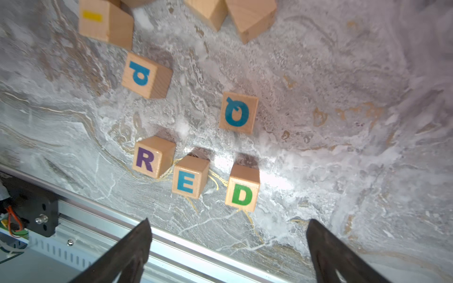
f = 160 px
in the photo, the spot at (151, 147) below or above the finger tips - above
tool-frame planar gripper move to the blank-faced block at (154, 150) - 2.8 in left, 0.3 in up
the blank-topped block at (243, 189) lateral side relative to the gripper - right
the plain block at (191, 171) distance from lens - 6.1 in
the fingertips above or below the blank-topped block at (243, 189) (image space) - below
